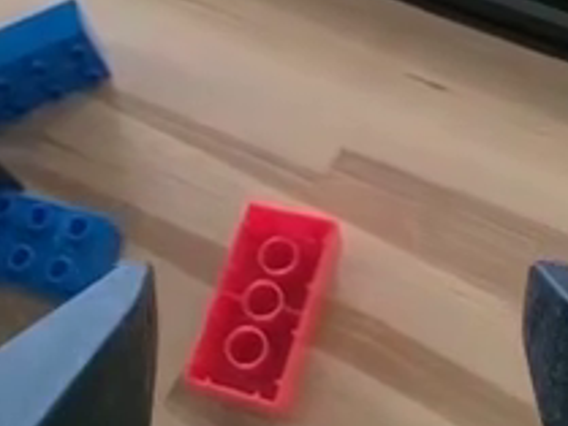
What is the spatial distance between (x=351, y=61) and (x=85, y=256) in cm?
13.0

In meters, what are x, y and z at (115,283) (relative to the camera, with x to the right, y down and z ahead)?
(-0.019, 0.008, 0.098)

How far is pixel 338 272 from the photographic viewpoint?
0.31 meters

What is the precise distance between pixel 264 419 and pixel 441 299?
0.07 m

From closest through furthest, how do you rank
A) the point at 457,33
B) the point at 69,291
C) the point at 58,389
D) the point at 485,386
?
the point at 58,389, the point at 485,386, the point at 69,291, the point at 457,33

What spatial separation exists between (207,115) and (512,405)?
0.16m

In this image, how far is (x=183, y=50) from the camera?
364mm

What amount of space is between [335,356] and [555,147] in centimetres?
11.1

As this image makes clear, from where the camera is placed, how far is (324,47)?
35.5 cm

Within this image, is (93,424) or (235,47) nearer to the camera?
(93,424)

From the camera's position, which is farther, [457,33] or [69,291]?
[457,33]

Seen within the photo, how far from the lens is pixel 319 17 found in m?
0.36

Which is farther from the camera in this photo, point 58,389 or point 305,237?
point 305,237

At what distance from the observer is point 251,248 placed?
0.30 metres

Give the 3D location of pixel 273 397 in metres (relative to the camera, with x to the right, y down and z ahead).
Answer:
(-0.003, 0.056, 0.274)

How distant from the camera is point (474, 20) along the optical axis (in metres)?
0.35

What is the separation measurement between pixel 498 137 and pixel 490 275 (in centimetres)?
5.5

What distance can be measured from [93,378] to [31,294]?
252 millimetres

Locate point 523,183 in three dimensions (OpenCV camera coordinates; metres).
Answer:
(0.086, -0.011, 0.317)

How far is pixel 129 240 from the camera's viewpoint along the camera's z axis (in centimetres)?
32.8

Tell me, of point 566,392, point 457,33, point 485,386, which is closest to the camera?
point 566,392

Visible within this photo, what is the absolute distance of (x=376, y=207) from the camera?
32.0cm

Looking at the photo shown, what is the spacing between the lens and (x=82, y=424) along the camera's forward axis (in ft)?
0.25
